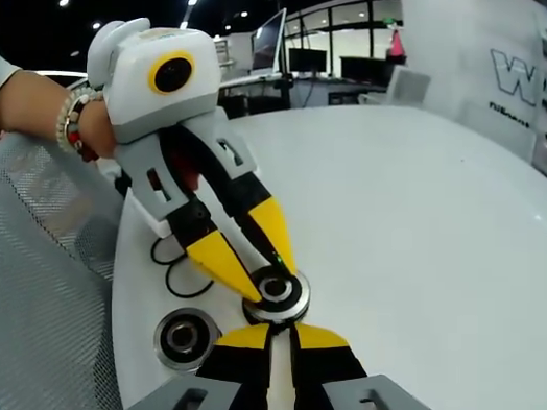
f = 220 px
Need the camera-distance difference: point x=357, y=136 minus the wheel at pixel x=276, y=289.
Approximately 29.5 cm.
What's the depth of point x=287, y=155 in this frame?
Close to 33.5 cm.
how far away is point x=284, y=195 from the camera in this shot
About 24.3 cm.
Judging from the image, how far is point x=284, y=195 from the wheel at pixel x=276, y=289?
Looks like 13.4 cm.
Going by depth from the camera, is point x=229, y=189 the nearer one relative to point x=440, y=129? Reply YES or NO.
YES
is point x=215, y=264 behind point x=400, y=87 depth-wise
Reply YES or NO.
NO
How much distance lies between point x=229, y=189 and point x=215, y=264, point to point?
Around 4.6 cm.
